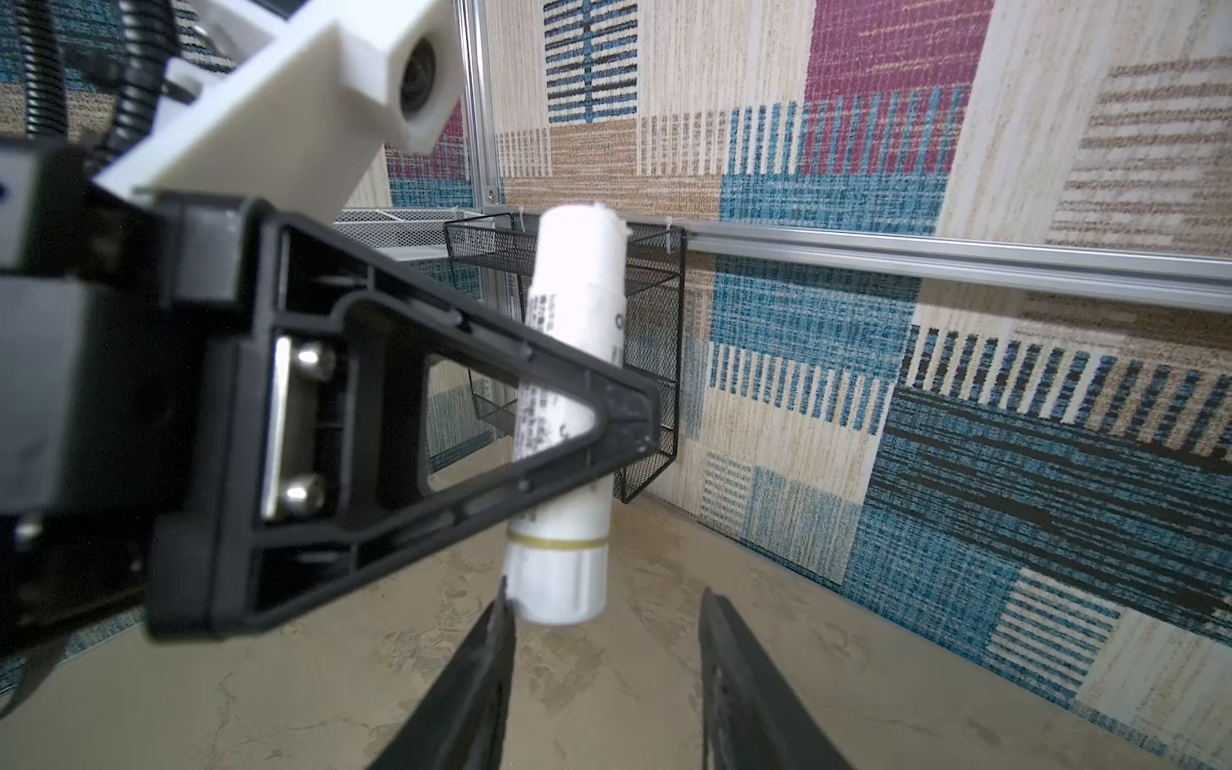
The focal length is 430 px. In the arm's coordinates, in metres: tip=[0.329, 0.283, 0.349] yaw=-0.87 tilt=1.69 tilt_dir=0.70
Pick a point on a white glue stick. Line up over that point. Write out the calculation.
White glue stick: pixel (570, 409)
Spot straight below the gripper: (604, 627)
Gap right in the image ≈ -0.009 m
Gap up in the image ≈ 0.018 m
Image right, in the arm's axes = (cos(yaw), sin(yaw)) = (cos(-0.87), sin(-0.87)) = (0.645, -0.764)
Image up, in the arm's axes = (-sin(yaw), cos(yaw)) = (0.764, 0.645)
Move = gap right · image right + gap up · image up = -0.009 · (0.645, -0.764) + 0.018 · (0.764, 0.645) = (0.008, 0.018) m
Target = tip + move = (0.329, 0.283) + (0.008, 0.018) = (0.337, 0.301) m
Length of the move = √(0.008² + 0.018²) = 0.01970 m
Lined up to begin with (within 0.02 m)? 0.01970 < 0.02, so yes
